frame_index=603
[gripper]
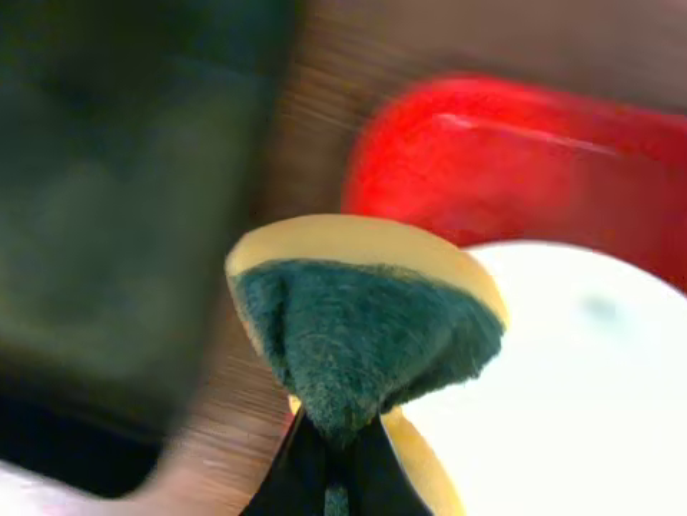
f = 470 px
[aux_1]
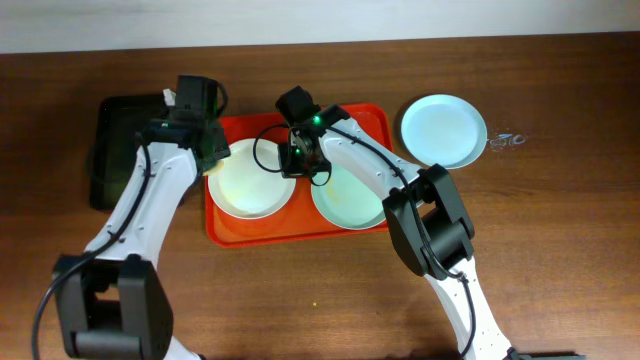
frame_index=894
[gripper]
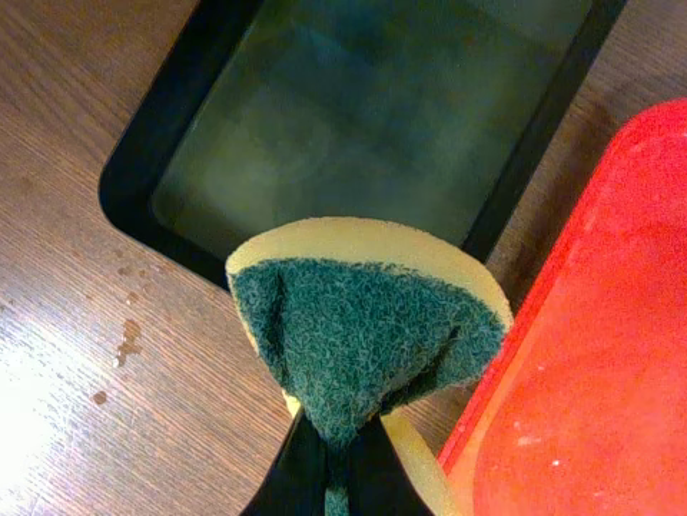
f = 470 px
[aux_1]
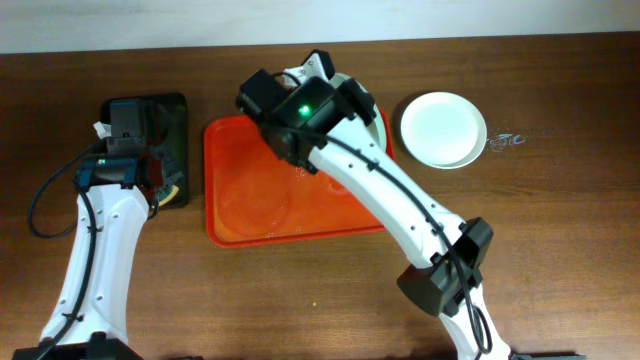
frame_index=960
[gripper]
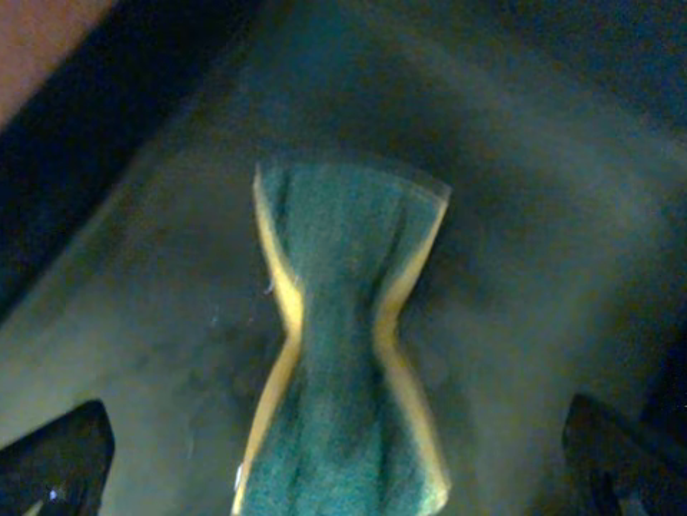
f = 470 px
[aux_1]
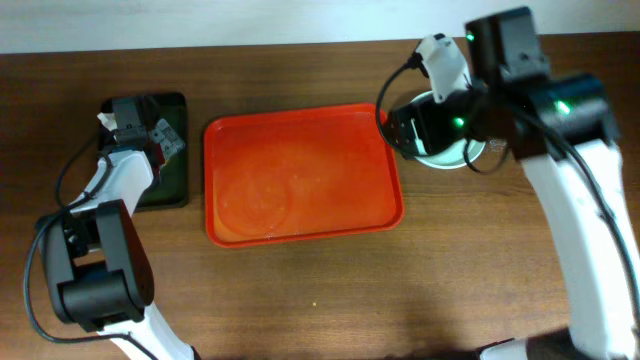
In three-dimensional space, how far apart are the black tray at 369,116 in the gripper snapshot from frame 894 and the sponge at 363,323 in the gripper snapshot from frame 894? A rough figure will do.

around 22 centimetres

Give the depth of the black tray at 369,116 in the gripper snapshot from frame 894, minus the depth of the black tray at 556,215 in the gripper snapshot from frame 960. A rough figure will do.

11 centimetres

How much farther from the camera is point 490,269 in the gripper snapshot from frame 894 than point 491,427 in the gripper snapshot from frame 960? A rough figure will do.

12 centimetres

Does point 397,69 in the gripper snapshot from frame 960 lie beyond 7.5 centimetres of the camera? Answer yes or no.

yes

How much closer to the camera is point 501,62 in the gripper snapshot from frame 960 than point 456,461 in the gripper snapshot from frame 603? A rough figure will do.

4 centimetres

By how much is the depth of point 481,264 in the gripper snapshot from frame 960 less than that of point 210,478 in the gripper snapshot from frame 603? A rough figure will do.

7 centimetres

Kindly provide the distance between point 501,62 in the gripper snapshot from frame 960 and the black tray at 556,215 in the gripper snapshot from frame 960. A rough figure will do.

around 6 centimetres

